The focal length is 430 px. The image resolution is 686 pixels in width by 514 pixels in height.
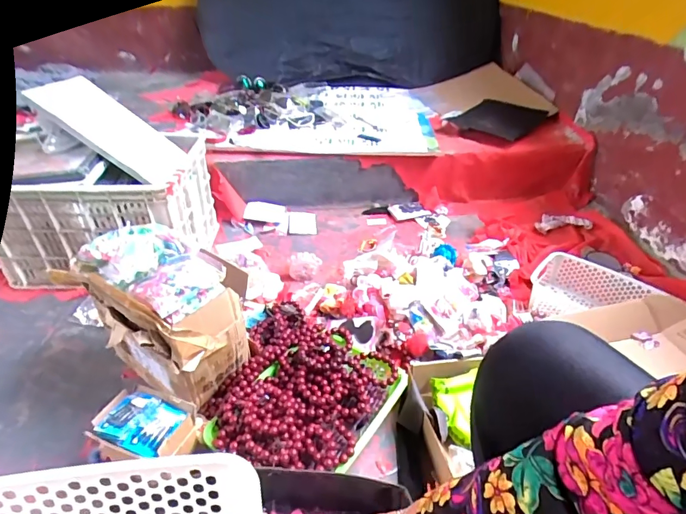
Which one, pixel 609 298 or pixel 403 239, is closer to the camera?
pixel 609 298

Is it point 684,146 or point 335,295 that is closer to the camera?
point 335,295

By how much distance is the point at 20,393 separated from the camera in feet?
2.96

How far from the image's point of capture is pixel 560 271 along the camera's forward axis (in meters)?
1.16

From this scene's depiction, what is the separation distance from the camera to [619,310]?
2.977 feet

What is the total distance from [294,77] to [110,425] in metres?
2.05

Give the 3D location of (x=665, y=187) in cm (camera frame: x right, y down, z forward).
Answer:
(95.7, -20.6, 128.6)

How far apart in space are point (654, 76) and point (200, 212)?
1.42 m

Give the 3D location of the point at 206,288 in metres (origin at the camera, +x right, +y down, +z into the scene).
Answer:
(-0.242, 0.055, 0.768)

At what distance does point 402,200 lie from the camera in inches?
61.99

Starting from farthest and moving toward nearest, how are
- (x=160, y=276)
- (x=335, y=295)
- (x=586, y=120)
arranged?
(x=586, y=120) → (x=335, y=295) → (x=160, y=276)

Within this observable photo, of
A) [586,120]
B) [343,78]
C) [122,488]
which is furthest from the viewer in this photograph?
[343,78]

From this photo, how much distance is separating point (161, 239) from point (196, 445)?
0.36 m

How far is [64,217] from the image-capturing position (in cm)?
107.0

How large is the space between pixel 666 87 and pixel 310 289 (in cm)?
117.6

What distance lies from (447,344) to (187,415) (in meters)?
0.54

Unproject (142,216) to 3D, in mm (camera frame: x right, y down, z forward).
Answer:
(-498, -100, 1072)

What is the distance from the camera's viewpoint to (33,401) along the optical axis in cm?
88.6

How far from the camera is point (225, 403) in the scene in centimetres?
75.8

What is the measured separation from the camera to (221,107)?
1.95 m

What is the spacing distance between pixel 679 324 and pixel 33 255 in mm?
1528

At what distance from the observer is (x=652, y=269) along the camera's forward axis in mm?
1271
